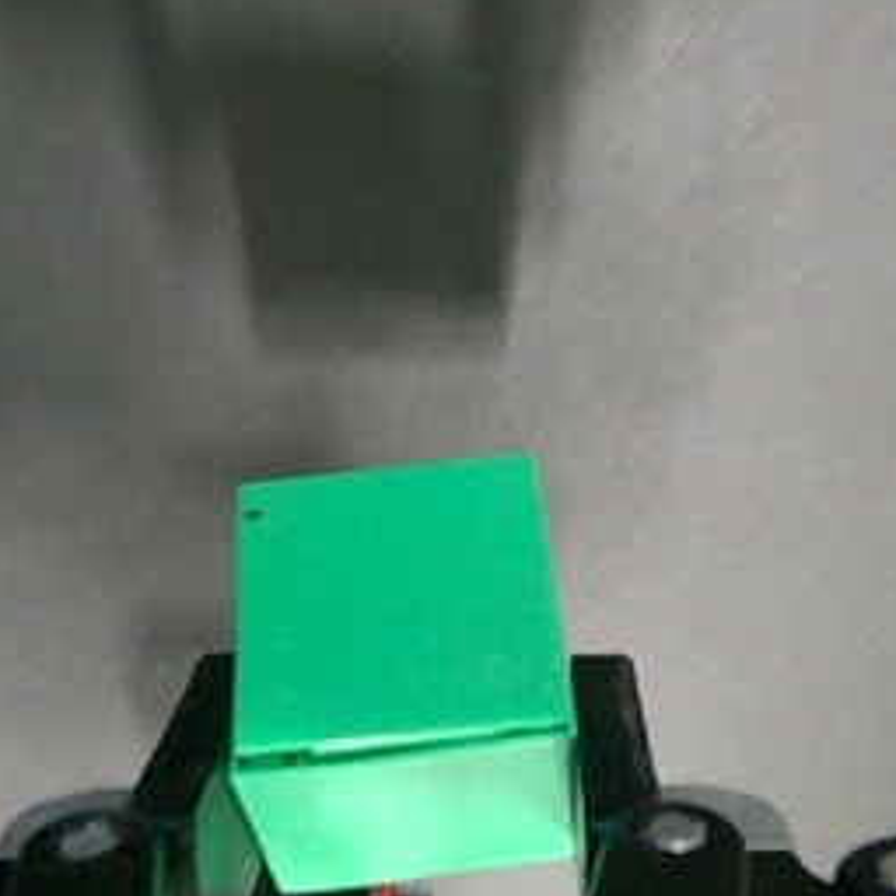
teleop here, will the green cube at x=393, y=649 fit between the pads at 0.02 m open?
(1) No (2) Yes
1
